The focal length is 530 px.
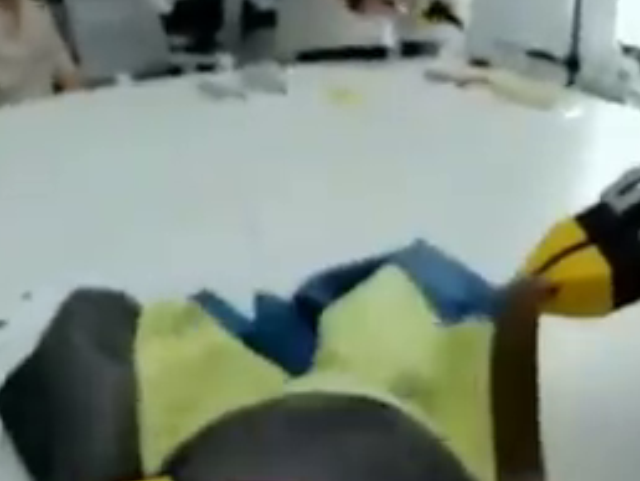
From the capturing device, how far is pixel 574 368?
332 millimetres

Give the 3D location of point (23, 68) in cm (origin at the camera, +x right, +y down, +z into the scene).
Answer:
(-71.0, -43.9, 110.4)

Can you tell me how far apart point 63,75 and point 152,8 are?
3.050 ft

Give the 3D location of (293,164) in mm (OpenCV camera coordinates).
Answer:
(-29, -86, 604)

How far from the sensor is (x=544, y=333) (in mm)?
366

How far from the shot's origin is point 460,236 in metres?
0.491

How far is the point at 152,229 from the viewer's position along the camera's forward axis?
0.426 metres

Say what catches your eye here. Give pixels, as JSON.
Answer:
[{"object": "garment", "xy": [288, 392]}]

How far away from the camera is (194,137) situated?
0.658 metres

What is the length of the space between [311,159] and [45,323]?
400 mm

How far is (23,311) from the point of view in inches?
11.82

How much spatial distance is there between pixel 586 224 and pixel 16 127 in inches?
27.65

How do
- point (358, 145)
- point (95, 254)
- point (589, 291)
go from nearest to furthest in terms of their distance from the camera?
1. point (589, 291)
2. point (95, 254)
3. point (358, 145)

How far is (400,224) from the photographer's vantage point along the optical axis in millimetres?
494

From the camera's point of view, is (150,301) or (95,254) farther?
(95,254)

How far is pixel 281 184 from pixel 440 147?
12.24 inches

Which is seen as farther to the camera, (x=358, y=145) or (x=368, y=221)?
(x=358, y=145)

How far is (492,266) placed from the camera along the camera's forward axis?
1.468ft
